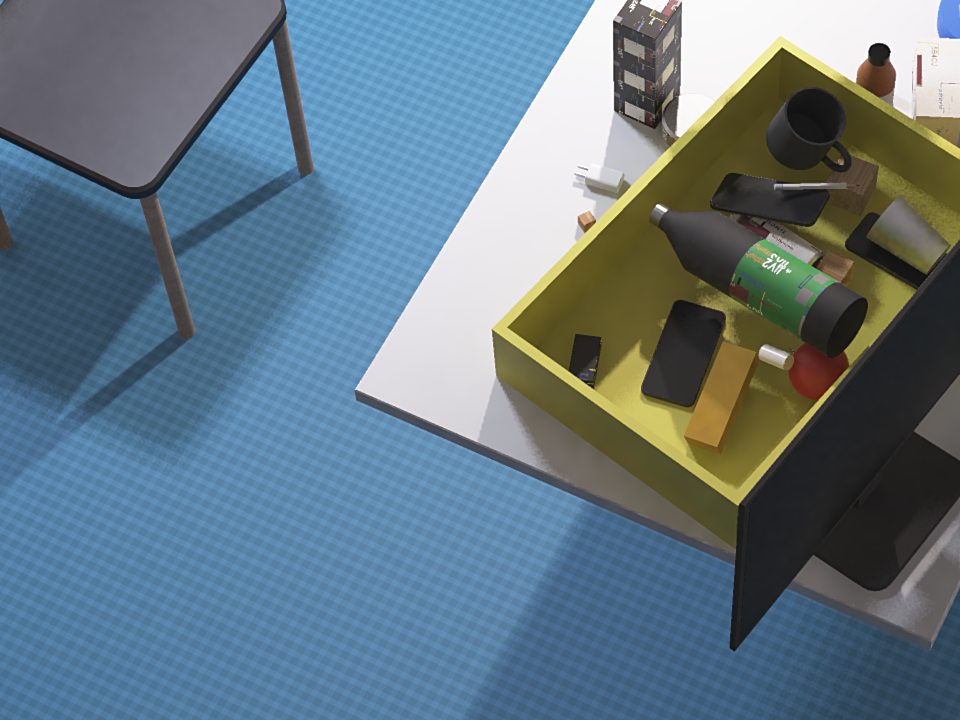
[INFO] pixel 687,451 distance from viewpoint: 11.3 feet
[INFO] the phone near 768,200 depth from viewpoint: 11.7 feet
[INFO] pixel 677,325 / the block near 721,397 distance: 0.5 feet
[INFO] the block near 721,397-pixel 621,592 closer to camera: the block near 721,397
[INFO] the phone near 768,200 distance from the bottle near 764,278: 0.6 feet
